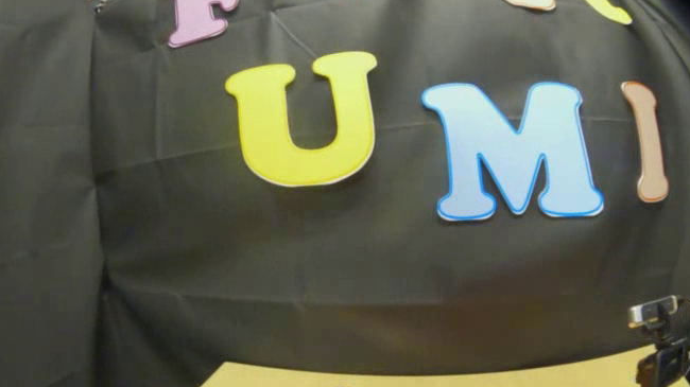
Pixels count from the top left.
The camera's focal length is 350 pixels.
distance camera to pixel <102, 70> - 959 mm
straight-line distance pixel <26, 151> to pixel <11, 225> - 270 mm
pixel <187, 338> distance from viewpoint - 775 mm
